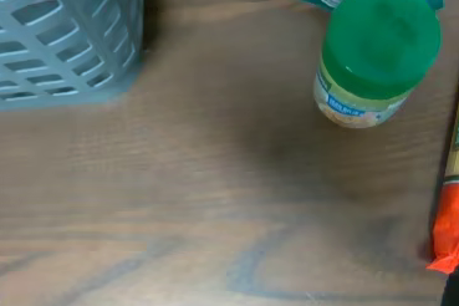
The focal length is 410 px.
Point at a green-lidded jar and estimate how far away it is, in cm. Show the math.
Pixel: (382, 40)
Opposite edges: (323, 44), (425, 73)
Span in the image = sqrt((425 - 323)^2 + (73 - 44)^2) = 106 px
Actual span: about 6.0 cm
Depth = focal length * actual span / span in the image = 410 * 6.0 / 106 = 23.2 cm
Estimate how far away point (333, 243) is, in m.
0.285
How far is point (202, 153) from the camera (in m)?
0.314
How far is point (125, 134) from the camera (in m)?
0.326
